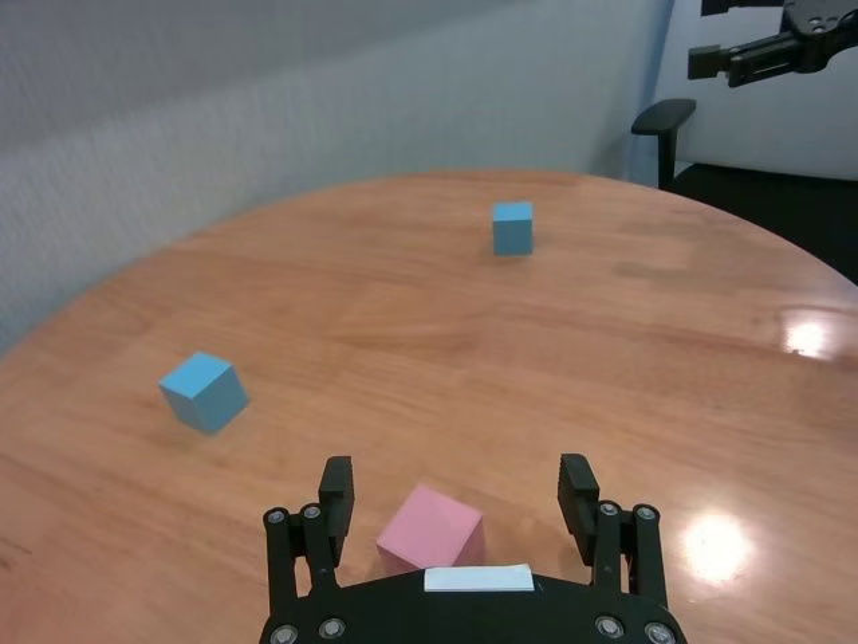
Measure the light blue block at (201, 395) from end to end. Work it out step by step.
True span ~ 4.3 cm
Edge pixels: (176, 415), (234, 370)
Span in the image = sqrt((234 - 176)**2 + (415 - 370)**2) = 73 px
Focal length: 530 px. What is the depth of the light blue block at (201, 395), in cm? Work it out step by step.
Distance = focal length * true span / span in the image = 530 * 4.3 / 73 = 31.2 cm
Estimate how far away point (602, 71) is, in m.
1.072
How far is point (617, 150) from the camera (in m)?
1.251
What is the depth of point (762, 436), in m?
0.249
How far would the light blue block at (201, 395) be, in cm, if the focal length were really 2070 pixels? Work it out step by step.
Distance = focal length * true span / span in the image = 2070 * 4.3 / 73 = 121.9 cm
